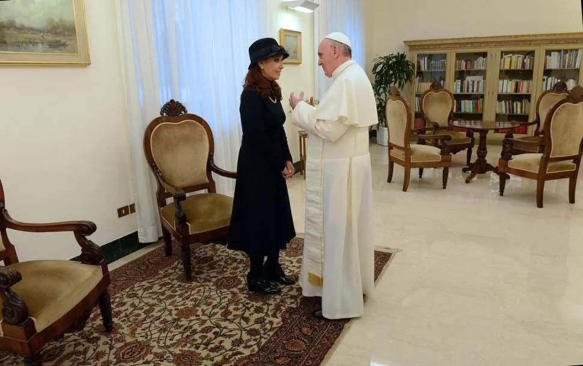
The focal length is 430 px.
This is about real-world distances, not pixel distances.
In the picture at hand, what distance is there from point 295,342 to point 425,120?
5125mm

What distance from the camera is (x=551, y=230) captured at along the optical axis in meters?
3.83

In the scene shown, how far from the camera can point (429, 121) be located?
6605 millimetres

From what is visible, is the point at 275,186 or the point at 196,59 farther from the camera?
the point at 196,59

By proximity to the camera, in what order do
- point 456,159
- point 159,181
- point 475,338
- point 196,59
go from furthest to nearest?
point 456,159 > point 196,59 > point 159,181 > point 475,338

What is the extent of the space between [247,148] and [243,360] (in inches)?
45.5

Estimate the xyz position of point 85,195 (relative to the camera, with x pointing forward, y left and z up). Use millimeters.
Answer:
(3113, 1499, -89)

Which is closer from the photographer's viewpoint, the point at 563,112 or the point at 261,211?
the point at 261,211

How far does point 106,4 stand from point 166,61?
2.01 feet

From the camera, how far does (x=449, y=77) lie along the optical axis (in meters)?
7.83

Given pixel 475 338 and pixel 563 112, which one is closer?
pixel 475 338

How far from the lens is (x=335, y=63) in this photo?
7.50 feet

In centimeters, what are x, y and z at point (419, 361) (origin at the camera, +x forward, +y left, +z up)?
(214, -64, -89)

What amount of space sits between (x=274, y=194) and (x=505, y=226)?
98.9 inches

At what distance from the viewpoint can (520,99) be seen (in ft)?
24.8

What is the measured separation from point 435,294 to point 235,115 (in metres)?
2.57

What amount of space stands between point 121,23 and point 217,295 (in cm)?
210

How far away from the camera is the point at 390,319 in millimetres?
2512

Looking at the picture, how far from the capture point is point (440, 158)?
504 centimetres

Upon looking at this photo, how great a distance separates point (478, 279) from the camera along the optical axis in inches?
117

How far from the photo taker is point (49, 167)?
286 centimetres

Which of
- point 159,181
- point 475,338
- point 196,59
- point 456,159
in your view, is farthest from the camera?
point 456,159

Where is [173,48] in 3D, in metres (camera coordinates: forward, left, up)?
(3.54, 0.98, 1.11)
